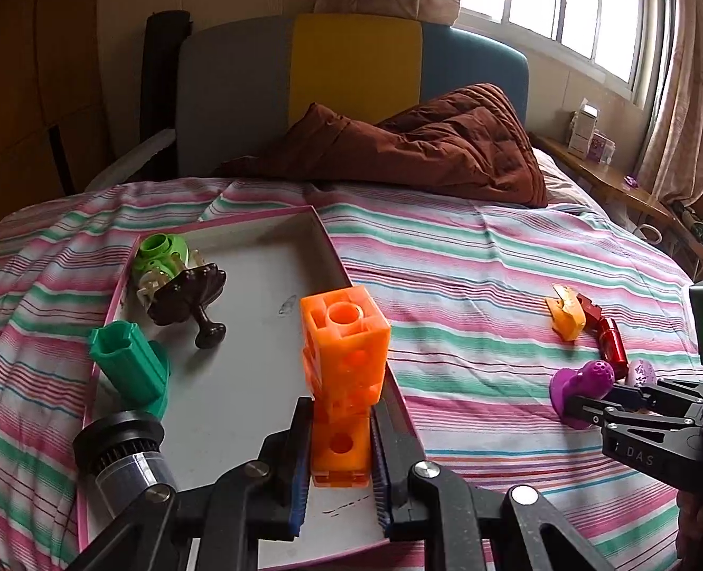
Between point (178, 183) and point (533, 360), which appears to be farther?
point (178, 183)

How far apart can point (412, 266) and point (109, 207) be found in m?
0.46

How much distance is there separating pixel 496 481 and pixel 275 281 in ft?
0.75

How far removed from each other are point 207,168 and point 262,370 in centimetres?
93.7

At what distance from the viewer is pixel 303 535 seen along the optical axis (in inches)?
5.03

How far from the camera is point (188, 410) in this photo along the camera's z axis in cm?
17.7

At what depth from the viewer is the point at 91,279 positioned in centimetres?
27.5

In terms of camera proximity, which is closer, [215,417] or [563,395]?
[215,417]

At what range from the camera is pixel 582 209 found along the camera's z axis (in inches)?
20.55

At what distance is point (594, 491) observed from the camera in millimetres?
145

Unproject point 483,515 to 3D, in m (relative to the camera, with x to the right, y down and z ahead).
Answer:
(0.032, 0.052, 0.057)

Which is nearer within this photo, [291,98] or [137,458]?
[137,458]

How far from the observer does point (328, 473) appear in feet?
0.28

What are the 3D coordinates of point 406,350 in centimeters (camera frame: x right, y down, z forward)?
(4.1, 4.7, 23.2)

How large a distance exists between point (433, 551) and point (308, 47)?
40.93 inches

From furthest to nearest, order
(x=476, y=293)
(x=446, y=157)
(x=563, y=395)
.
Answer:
1. (x=446, y=157)
2. (x=476, y=293)
3. (x=563, y=395)

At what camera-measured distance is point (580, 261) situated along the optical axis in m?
0.38

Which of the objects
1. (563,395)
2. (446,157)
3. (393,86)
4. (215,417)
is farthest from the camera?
(393,86)

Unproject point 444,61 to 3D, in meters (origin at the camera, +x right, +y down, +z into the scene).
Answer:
(0.278, -0.677, 0.774)

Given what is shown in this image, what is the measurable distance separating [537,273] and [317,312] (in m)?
0.35

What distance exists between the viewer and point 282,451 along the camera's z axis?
3.11 inches

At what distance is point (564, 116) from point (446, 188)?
1190 millimetres

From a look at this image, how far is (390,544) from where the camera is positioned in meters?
0.13
